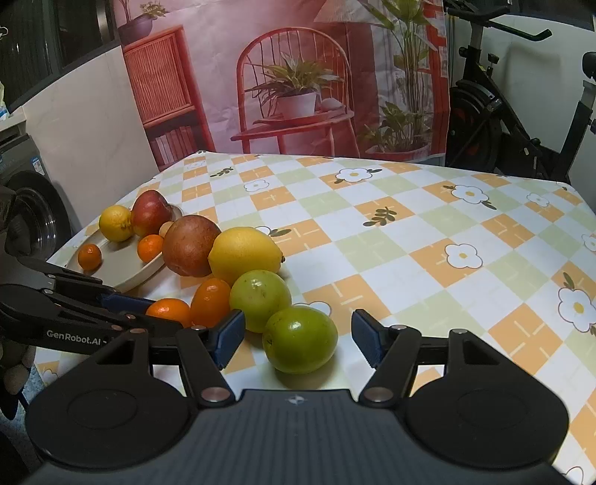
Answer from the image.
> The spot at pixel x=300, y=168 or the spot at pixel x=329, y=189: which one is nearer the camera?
the spot at pixel x=329, y=189
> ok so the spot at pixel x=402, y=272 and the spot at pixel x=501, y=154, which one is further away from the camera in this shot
the spot at pixel x=501, y=154
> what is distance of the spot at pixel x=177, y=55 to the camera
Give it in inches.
25.4 inches
